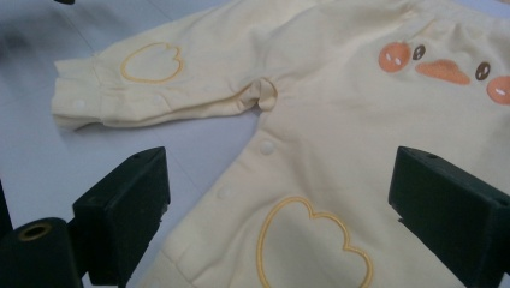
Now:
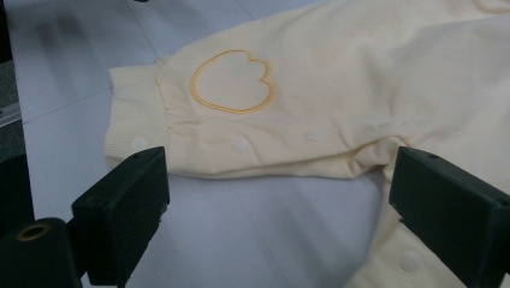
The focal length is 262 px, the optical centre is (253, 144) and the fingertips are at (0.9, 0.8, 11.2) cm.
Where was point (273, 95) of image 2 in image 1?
[182, 67]
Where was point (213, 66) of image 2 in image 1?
[139, 54]
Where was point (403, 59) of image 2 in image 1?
[276, 33]
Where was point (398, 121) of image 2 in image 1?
[267, 70]
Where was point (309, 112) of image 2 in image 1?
[208, 74]
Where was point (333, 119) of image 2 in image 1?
[225, 76]
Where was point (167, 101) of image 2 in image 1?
[100, 77]
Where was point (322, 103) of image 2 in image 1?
[218, 68]
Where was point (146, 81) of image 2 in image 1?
[84, 67]
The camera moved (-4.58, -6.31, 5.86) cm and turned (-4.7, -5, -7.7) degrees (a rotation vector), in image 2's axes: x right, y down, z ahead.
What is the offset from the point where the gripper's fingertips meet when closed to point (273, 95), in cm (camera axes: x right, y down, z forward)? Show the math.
Match in image 1: (182, 67)
Lens distortion: small
With the camera's turn undone = (182, 67) rotated by (4.7, 5, 7.7) degrees = (217, 37)
Shift in y = 37 - 95 = -58 px
Pixels from centre = 37 - 144 = -107 px
Depth = (focal length × move down - pixels from centre × move ahead) / shift = (262 × (-6.31) - (-107) × 5.86) / (-58) = (-1653.22 - (-627.02)) / (-58) = -1026.2 / (-58) = 17.7 cm
Right of the camera = (x - centre x) × depth / focal length = (273 - 253) × 17.7 / 262 = 1.4 cm
Down from the camera = (y - centre y) × depth / focal length = (95 - 144) × 17.7 / 262 = -3.3 cm
Offset = (right, down, depth) - fingertips = (1.4, -3.3, 17.7) - (0.9, 0.8, 11.2) = (0.5, -4.1, 6.5) cm
Would closing now pinch that exact spot? no
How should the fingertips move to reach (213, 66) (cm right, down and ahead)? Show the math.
Match in image 1: (139, 54)
Lens distortion: small
With the camera's turn undone = (139, 54) rotated by (4.7, 5, 7.7) degrees = (176, 19)
Shift in y = 19 - 66 = -47 px
Pixels from centre = 19 - 144 = -125 px
Depth = (focal length × move down - pixels from centre × move ahead) / shift = (262 × (-6.31) - (-125) × 5.86) / (-47) = (-1653.22 - (-732.5)) / (-47) = -920.72 / (-47) = 19.6 cm
Right of the camera = (x - centre x) × depth / focal length = (213 - 253) × 19.6 / 262 = -3.0 cm
Down from the camera = (y - centre y) × depth / focal length = (66 - 144) × 19.6 / 262 = -5.8 cm
Offset = (right, down, depth) - fingertips = (-3.0, -5.8, 19.6) - (0.9, 0.8, 11.2) = (-3.9, -6.6, 8.4) cm
Would closing now pinch that exact spot? no
